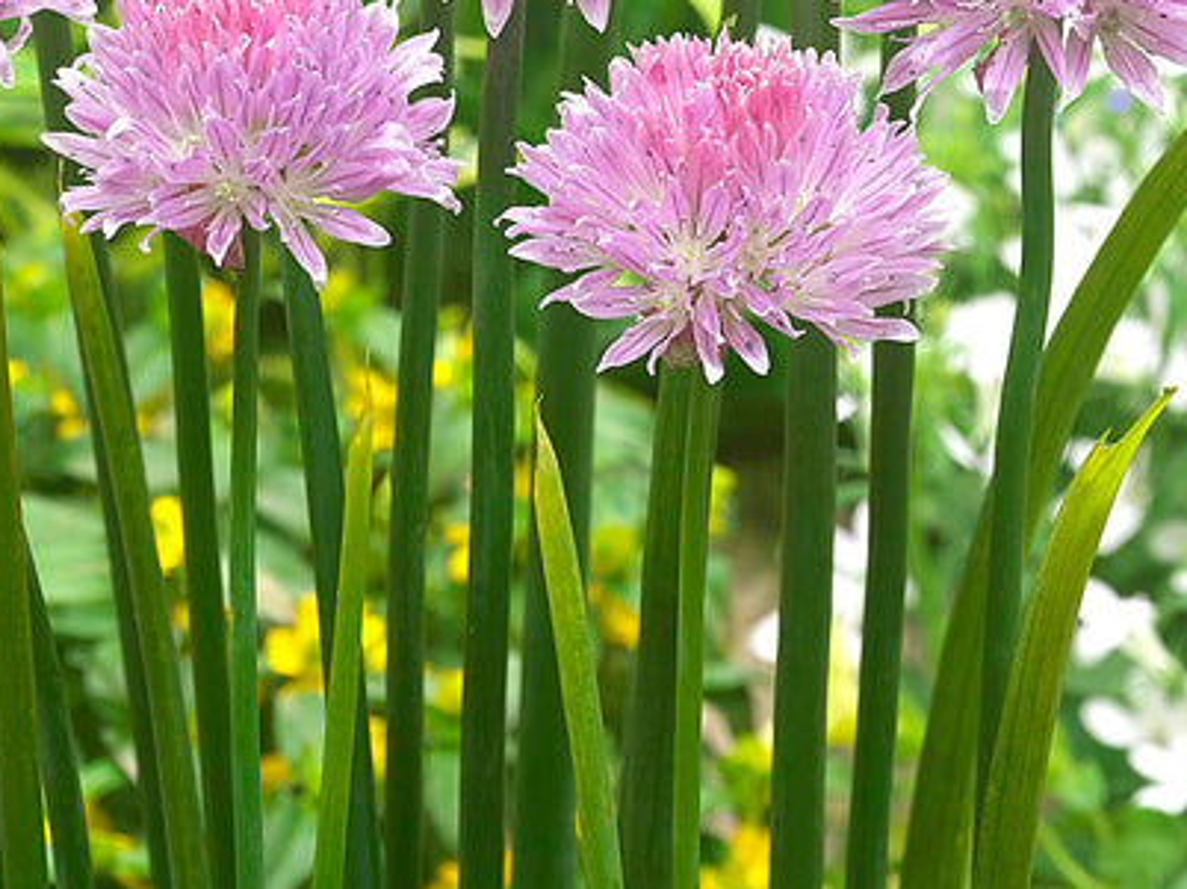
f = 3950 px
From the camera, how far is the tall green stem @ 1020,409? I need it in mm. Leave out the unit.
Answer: 343
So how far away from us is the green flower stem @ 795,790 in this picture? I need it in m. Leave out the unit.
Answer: 0.365
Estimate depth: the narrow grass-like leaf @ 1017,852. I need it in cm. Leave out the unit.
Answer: 35.3
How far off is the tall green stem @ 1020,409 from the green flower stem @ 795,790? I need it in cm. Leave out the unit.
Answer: 4.6
